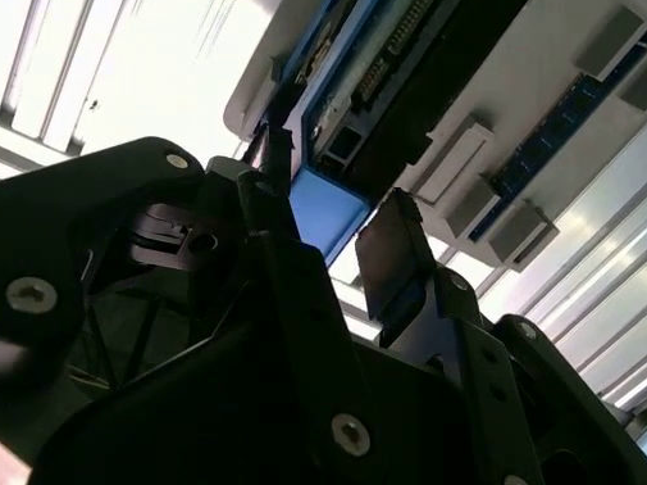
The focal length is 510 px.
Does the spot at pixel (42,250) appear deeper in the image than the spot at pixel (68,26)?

no

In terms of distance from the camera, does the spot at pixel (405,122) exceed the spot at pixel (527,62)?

no

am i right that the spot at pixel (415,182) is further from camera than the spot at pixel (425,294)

yes

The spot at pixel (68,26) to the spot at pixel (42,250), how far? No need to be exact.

Somewhere around 23 cm.

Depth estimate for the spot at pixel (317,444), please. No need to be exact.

Maybe 6 cm.

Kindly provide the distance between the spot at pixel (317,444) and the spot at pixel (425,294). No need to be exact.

Approximately 7 cm.

